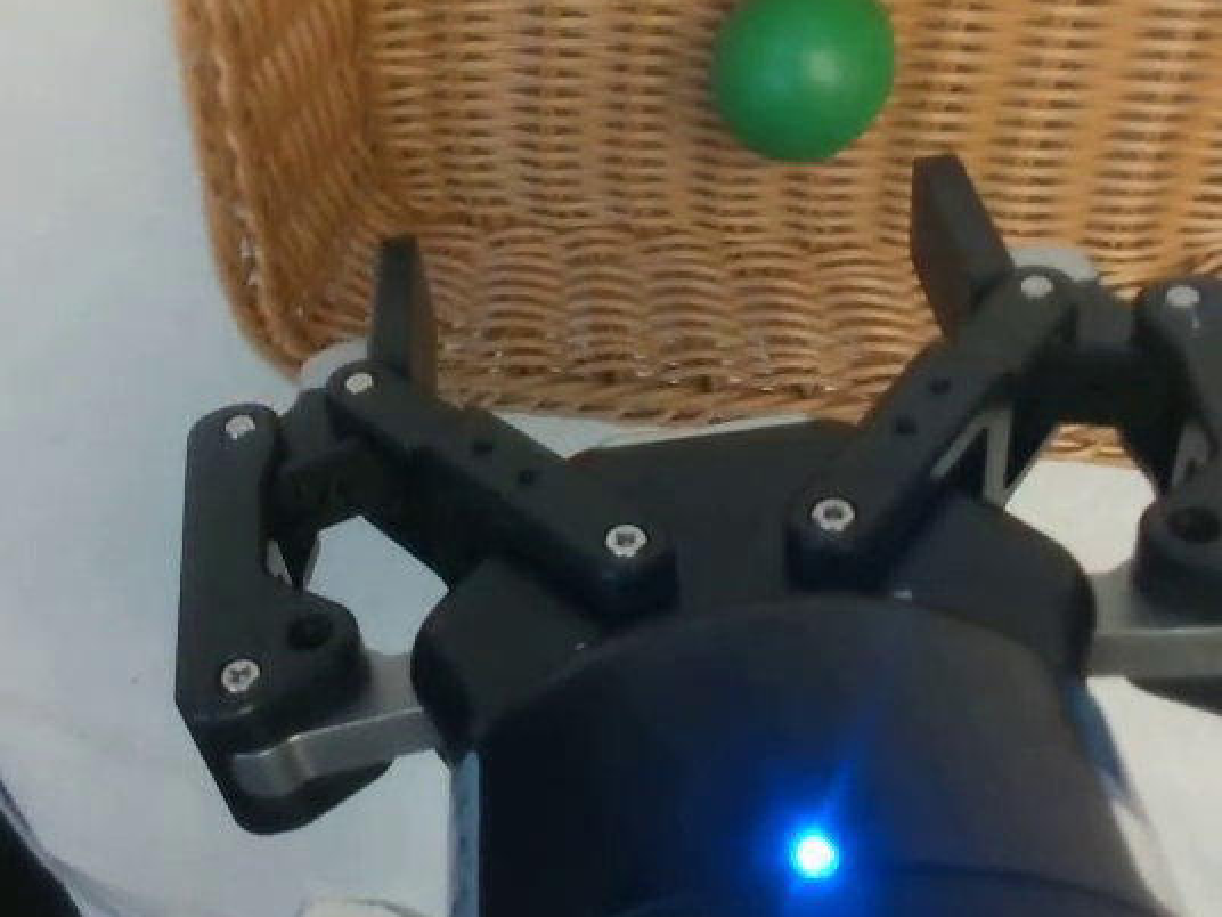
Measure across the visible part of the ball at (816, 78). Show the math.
Real size: about 4.3 cm
Edges: (739, 2), (867, 129)
Size in pixels = sqrt((867 - 739)^2 + (129 - 2)^2) = 180 px
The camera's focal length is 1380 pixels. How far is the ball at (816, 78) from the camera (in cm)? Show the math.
Depth = focal length * real size / size in pixels = 1380 * 4.3 / 180 = 33.0 cm
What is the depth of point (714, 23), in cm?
35.7
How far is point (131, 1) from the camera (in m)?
0.384
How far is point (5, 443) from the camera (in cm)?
50.6
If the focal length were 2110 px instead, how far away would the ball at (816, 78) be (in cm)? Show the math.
Depth = focal length * real size / size in pixels = 2110 * 4.3 / 180 = 50.4 cm
